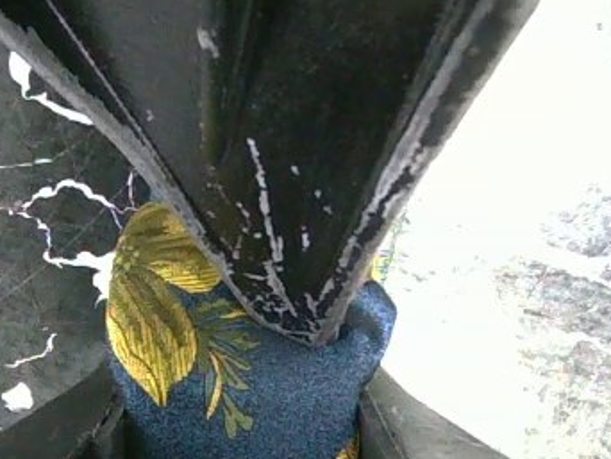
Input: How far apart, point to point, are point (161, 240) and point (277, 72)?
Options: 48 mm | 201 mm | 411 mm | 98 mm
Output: 48 mm
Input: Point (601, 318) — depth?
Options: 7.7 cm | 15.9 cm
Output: 15.9 cm
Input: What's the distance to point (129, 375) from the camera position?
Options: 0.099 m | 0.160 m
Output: 0.099 m
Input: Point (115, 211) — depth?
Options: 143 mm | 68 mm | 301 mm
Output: 143 mm
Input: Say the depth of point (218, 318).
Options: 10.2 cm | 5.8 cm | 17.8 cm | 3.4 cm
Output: 10.2 cm
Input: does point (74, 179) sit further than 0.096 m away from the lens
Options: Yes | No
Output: Yes
